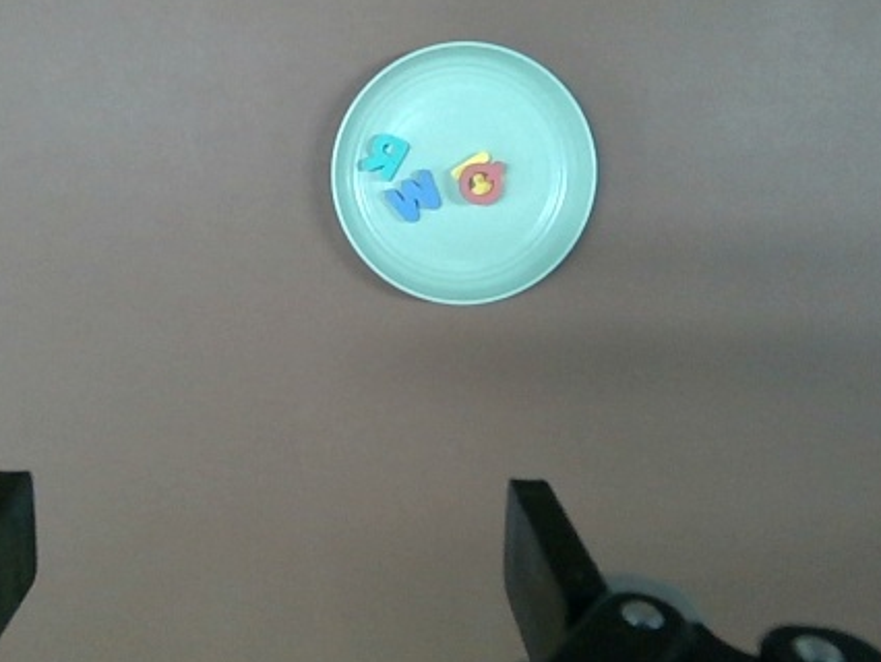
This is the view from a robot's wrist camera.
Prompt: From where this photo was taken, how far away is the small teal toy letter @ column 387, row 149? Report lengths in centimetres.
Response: 62.8

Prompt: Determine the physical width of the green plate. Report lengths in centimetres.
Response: 20.1

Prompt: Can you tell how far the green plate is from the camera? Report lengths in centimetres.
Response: 62.7

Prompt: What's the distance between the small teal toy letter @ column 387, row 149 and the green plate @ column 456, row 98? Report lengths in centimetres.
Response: 6.7

